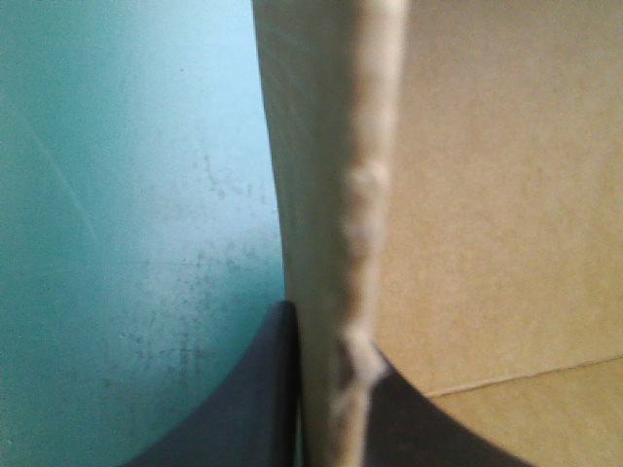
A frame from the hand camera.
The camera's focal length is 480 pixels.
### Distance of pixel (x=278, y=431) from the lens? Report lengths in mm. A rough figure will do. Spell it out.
Sixty-eight millimetres

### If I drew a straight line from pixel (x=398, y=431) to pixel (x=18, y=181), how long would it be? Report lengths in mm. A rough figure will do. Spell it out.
Three hundred sixteen millimetres

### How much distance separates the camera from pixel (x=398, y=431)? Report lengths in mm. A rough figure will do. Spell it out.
Sixty-five millimetres

